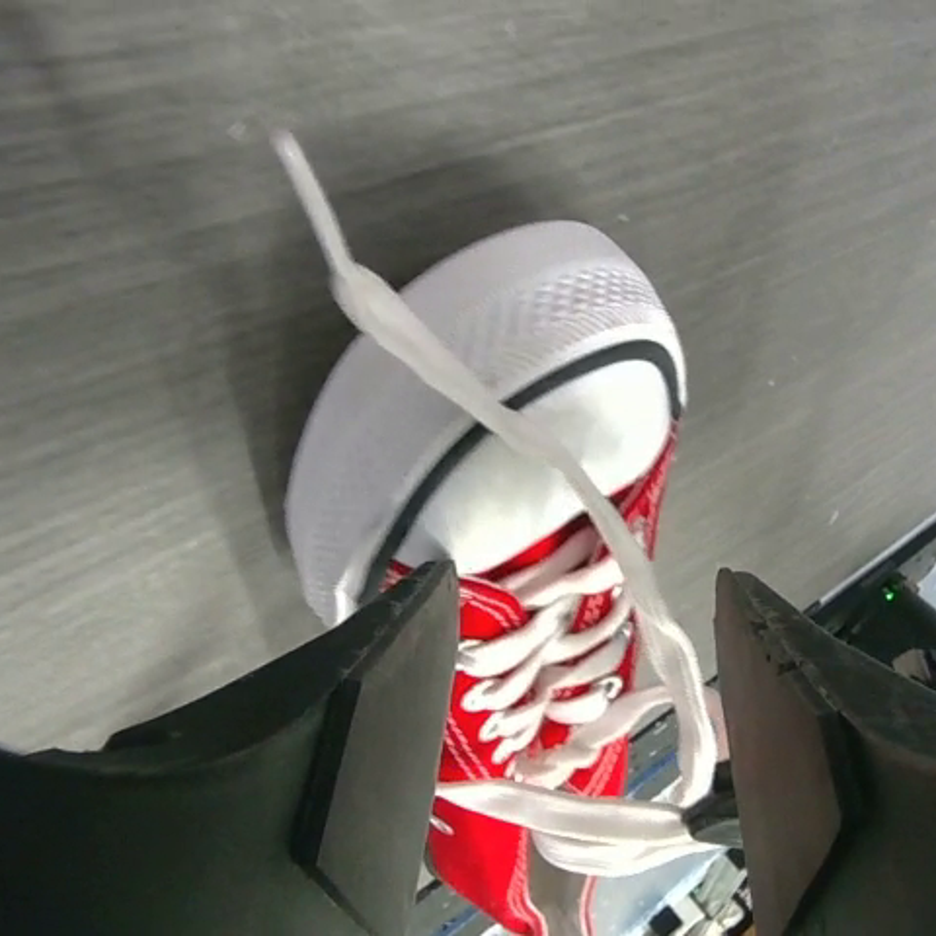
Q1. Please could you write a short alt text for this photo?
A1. A red sneaker with a white toe and loose white laces sits on a grey surface between two dark gripper jaws.

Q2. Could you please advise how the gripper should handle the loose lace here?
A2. Pinch it gently, without yanking.

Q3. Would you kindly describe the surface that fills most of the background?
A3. A grey surface with faint streaks.

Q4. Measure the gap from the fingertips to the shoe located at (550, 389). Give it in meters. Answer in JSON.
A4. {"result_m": 0.04}

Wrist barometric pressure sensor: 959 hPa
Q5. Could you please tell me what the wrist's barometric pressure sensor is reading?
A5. The wrist's barometric pressure sensor reads 959 hPa.

